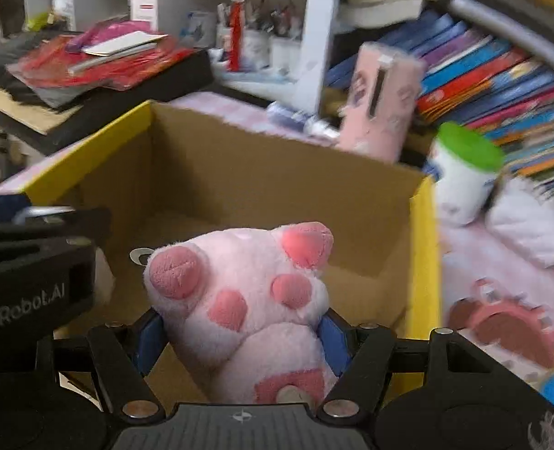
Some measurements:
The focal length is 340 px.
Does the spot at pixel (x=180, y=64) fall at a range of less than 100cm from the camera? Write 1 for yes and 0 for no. 1
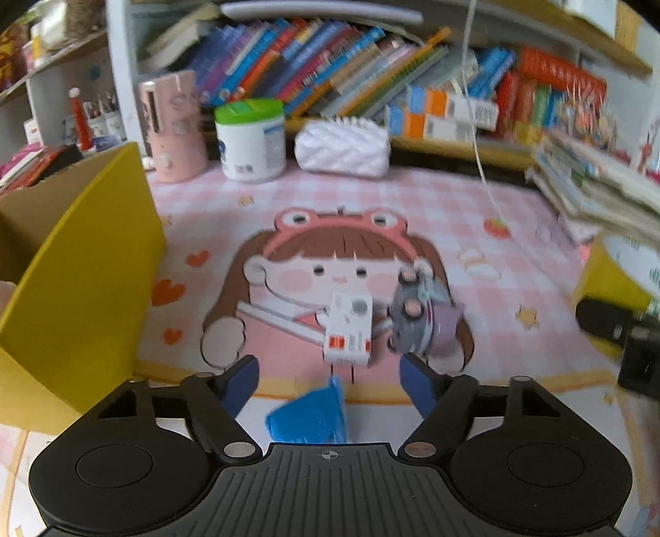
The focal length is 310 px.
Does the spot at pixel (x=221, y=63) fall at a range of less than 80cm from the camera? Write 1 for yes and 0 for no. 1
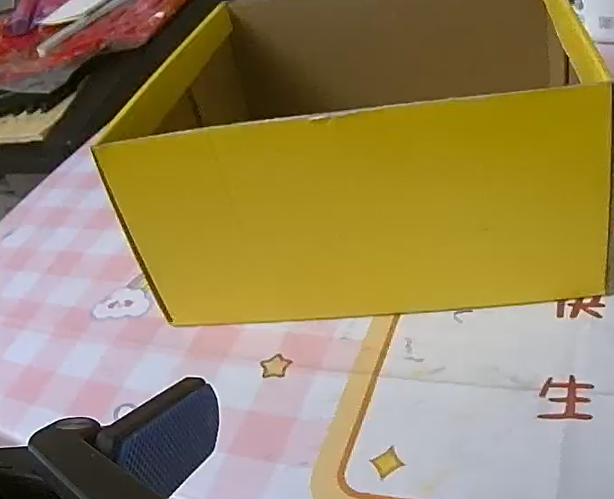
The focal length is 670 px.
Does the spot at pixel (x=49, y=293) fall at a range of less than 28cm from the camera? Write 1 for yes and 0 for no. 0
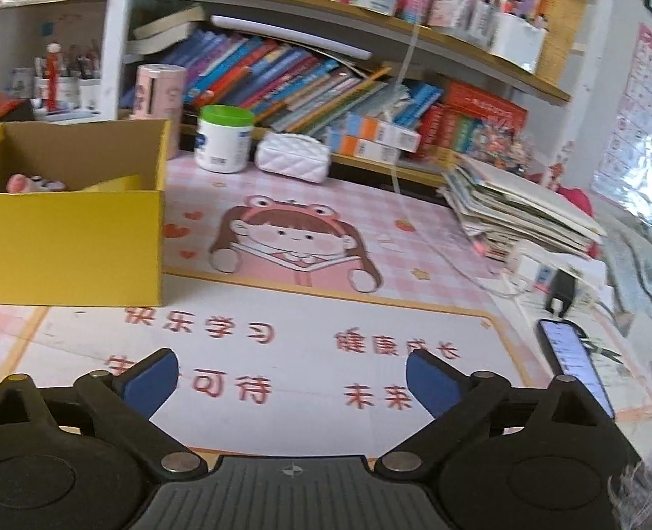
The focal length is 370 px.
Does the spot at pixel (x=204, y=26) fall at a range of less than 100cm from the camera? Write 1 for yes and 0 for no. 1
